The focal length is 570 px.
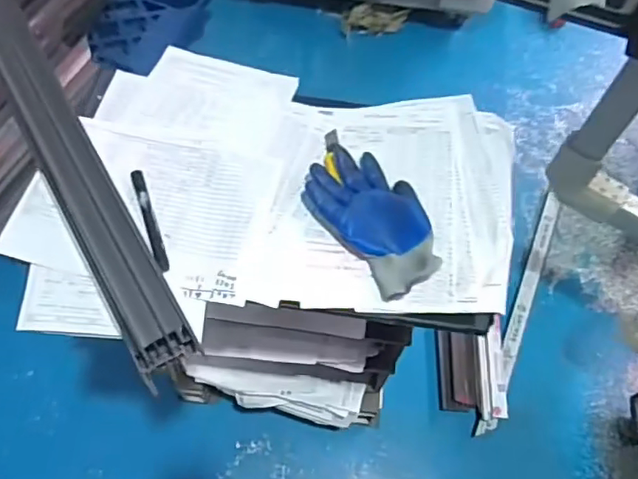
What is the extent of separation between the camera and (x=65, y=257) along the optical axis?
69.0 centimetres

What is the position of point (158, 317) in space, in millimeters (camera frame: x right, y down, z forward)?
(-159, 77, 567)

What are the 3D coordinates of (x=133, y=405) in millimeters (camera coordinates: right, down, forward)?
(-441, 394, 1359)

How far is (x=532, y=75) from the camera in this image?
1953 millimetres

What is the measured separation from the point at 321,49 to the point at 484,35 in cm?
55.0

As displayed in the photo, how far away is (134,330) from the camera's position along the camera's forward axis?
22.08 inches

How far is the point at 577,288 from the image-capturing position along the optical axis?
5.187 ft

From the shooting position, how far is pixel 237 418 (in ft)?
4.431

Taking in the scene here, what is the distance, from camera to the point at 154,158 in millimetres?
764

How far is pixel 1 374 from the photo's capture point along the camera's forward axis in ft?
4.677

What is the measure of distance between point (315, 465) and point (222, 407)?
256 millimetres

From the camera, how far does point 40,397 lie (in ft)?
4.559

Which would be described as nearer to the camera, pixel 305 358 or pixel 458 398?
pixel 305 358

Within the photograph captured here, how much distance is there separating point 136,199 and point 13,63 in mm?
211

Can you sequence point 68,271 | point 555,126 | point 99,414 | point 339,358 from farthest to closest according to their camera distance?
point 555,126
point 99,414
point 339,358
point 68,271

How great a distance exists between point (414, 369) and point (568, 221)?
667mm

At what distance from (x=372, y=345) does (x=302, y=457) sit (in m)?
0.454

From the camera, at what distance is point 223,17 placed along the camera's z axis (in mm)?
1965

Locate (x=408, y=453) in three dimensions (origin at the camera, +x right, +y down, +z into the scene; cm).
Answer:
(21.0, 50.1, 134.1)

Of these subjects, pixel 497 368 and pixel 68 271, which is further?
pixel 497 368

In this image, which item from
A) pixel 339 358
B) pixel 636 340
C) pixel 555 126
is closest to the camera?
pixel 339 358

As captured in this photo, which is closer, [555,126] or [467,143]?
[467,143]

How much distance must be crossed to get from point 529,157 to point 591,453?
2.852ft
